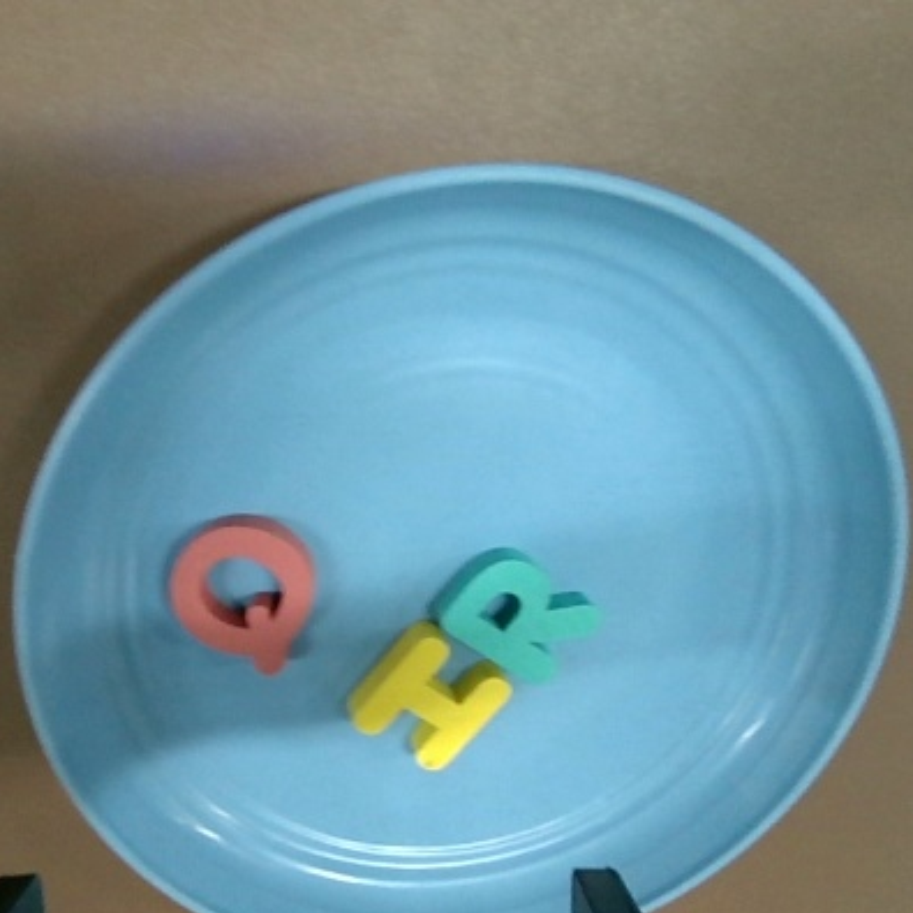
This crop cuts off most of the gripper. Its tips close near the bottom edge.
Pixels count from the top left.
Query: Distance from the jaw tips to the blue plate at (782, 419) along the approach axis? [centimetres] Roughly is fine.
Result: 4 cm
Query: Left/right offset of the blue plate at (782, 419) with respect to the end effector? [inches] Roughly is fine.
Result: 4 in to the right
